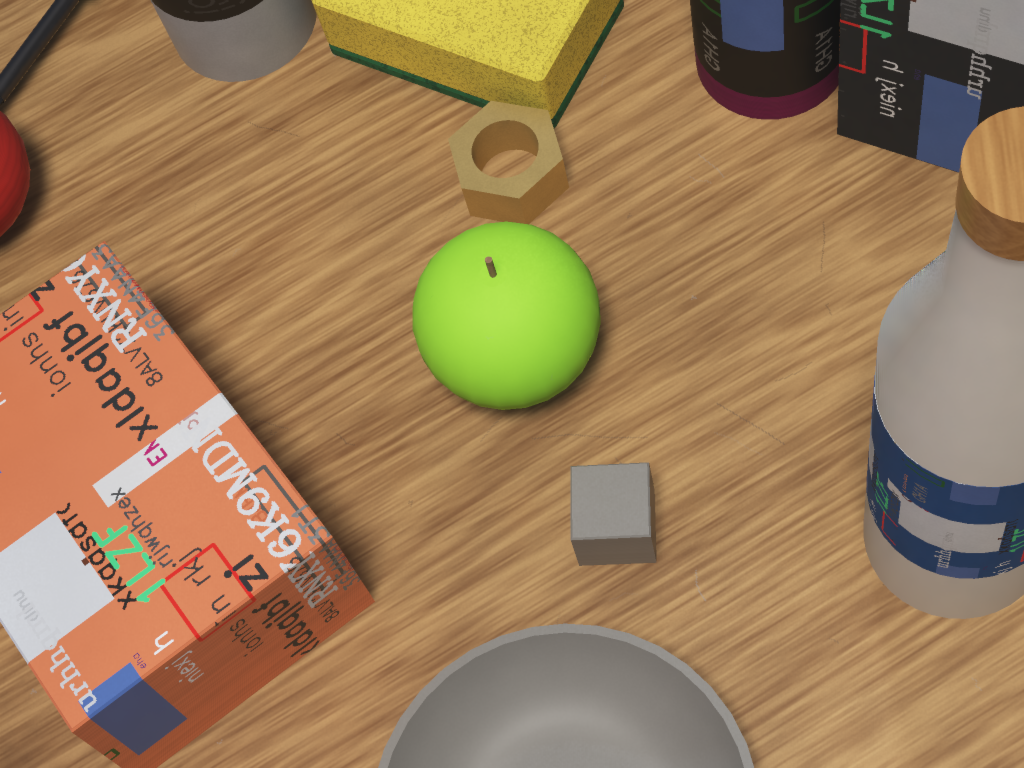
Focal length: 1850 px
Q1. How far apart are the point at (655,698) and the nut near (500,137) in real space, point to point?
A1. 224 mm

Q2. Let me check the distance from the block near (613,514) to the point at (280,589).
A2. 111 mm

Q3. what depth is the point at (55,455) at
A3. 600 mm

